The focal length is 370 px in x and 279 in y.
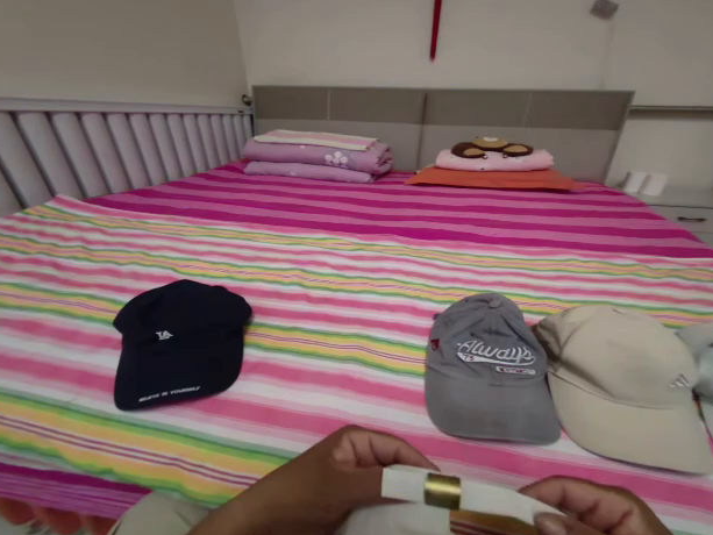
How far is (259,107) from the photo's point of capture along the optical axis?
2.126 meters

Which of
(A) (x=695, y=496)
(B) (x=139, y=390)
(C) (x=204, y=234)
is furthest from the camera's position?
(C) (x=204, y=234)

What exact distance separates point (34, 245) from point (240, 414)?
0.864 meters

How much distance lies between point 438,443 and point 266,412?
0.205m

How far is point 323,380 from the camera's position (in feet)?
1.640

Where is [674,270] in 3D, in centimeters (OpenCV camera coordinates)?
(73.3, 0.8, 79.9)

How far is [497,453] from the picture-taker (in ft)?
1.288

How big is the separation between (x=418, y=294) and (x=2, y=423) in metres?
0.611

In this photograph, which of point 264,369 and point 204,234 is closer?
point 264,369

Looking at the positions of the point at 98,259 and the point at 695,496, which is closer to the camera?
the point at 695,496

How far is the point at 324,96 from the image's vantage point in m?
1.992

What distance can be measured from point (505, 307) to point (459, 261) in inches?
15.13

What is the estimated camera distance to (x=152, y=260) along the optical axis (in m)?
0.850

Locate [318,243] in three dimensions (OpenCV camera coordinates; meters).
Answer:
(-0.093, -0.083, 0.940)

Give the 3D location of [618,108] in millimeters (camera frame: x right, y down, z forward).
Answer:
(1297, -1042, 1681)

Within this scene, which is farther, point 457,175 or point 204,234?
point 457,175

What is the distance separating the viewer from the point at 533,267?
2.645ft

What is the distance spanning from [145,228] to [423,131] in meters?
1.592

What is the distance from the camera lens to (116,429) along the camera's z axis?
1.477 feet

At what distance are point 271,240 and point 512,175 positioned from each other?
1.190 m

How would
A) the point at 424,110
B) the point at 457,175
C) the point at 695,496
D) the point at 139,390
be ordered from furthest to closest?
1. the point at 424,110
2. the point at 457,175
3. the point at 139,390
4. the point at 695,496

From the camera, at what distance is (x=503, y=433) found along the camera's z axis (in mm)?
391

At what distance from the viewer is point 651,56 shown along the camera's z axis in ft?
5.072
